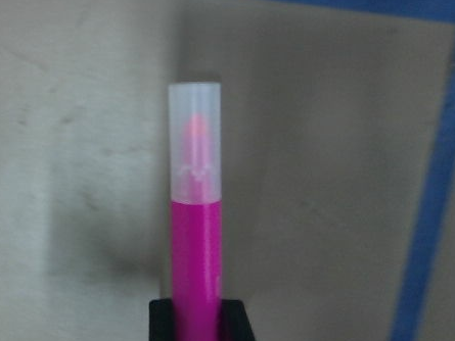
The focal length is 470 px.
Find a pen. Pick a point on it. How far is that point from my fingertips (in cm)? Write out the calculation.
Where the fingertips would meet: at (195, 329), depth ≈ 16.0 cm
Pen: at (193, 101), depth ≈ 13.9 cm
Forward = object depth - fingertip depth = 13.9 - 16.0 = -2.1 cm
Right of the fingertips ≈ -0.2 cm
Down from the fingertips ≈ -7.5 cm
Distance = √(forward² + right² + down²) = √((-2.1)² + (-0.2)² + (-7.5)²) = 7.8 cm
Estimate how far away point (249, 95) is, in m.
0.16
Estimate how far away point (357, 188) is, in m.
0.17
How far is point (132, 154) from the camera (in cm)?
16.6
